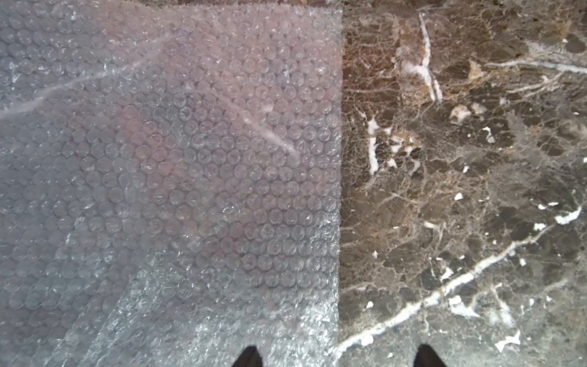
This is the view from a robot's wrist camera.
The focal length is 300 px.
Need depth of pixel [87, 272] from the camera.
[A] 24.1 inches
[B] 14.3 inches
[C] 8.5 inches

C

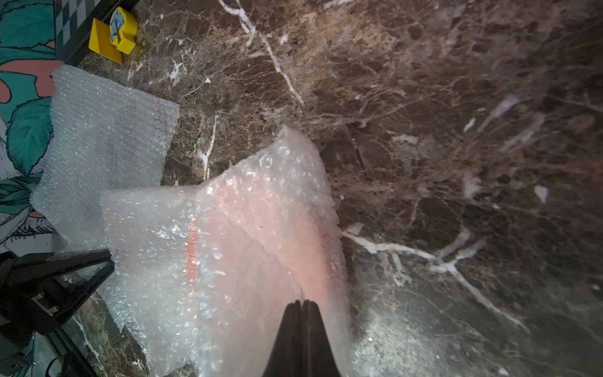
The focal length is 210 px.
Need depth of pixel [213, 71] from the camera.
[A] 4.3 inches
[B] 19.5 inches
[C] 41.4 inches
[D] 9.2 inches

D

